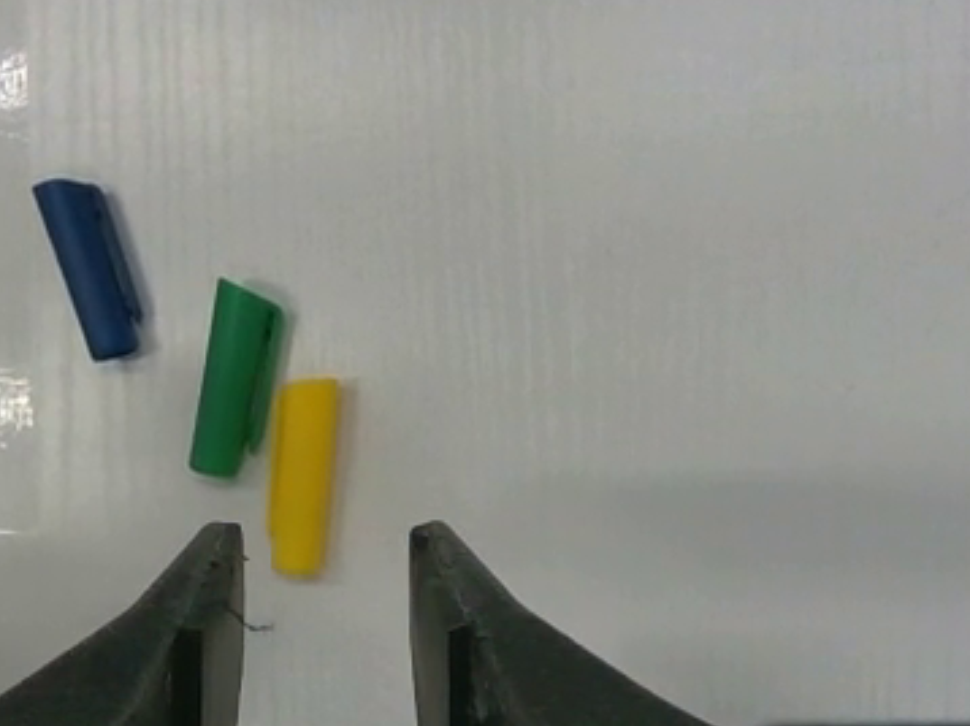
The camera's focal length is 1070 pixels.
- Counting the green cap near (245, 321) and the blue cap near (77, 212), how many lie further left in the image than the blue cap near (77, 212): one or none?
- None.
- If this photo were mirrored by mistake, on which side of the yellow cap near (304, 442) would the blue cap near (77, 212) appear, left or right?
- Right.
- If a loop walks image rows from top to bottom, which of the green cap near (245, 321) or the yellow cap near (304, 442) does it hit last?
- The yellow cap.
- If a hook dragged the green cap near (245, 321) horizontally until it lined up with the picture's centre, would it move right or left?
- Right.
